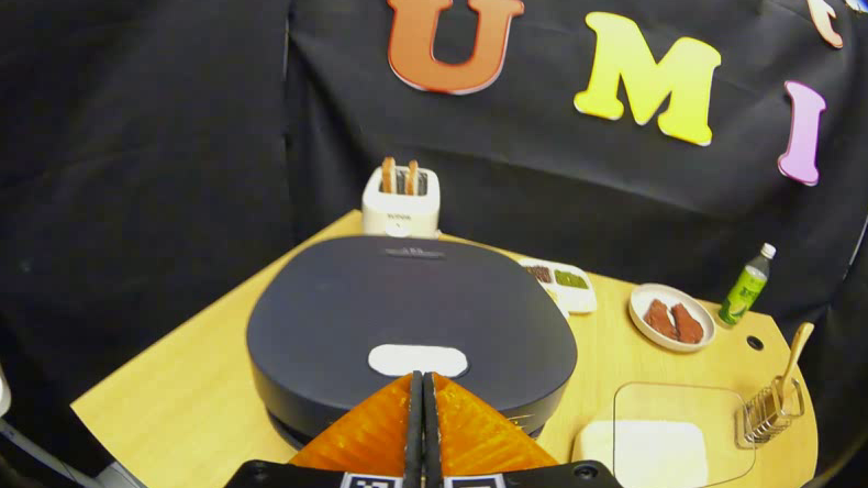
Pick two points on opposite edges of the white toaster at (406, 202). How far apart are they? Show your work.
Physical size ≈ 13.4 cm
Opposite edges: (363, 201), (439, 203)
Size in the image = √((439 - 363)² + (203 - 201)²) = 76 px
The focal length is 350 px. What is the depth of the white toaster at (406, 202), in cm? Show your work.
Depth = focal length × physical size / size in the image = 350 × 13.4 / 76 = 61.7 cm
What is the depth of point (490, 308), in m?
0.282
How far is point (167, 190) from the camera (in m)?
0.677
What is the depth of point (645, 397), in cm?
39.7
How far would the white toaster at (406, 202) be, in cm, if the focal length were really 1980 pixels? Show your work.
Depth = focal length × physical size / size in the image = 1980 × 13.4 / 76 = 349.1 cm
